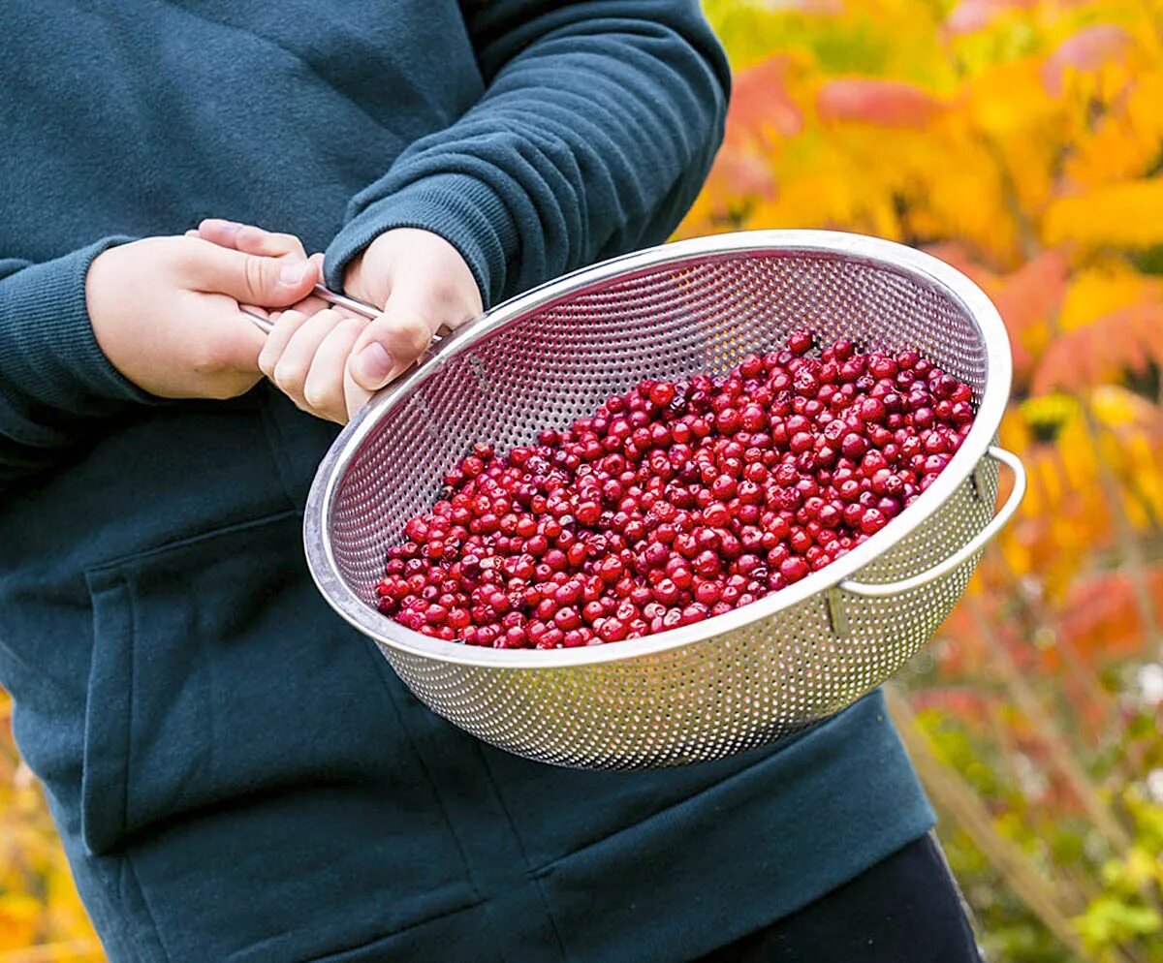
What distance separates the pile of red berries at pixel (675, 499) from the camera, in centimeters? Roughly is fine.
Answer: It's 80 centimeters away.
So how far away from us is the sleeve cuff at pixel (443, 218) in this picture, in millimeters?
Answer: Depth: 772 millimeters.
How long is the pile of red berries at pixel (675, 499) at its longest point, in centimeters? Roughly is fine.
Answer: Best guess, 23 centimeters.
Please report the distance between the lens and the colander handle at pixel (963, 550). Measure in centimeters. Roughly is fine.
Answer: It's 69 centimeters away.
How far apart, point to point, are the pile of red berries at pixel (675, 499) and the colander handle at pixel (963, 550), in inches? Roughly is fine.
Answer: The distance is about 5 inches.
